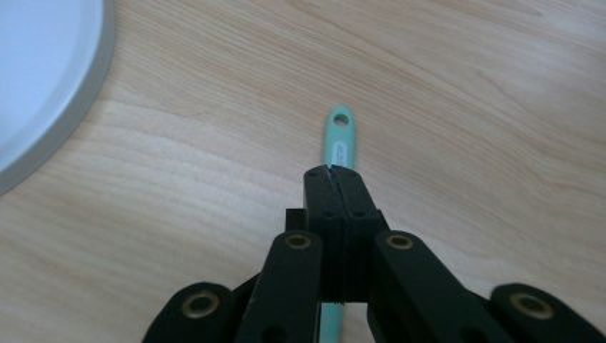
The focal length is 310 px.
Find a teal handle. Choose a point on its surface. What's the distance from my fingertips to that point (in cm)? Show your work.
Where the fingertips would meet: at (327, 189), depth ≈ 11.2 cm
Teal handle: at (339, 135), depth ≈ 15.2 cm
Forward = object depth − fingertip depth = 15.2 − 11.2 = 4.0 cm
Right of the fingertips ≈ 0.9 cm
Down from the fingertips ≈ -2.4 cm
Total distance = √(forward² + right² + down²) = √(4.0² + 0.9² + (-2.4)²) = 4.8 cm
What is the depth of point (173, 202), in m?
0.145
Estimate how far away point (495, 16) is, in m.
0.187
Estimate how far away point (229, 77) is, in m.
0.167
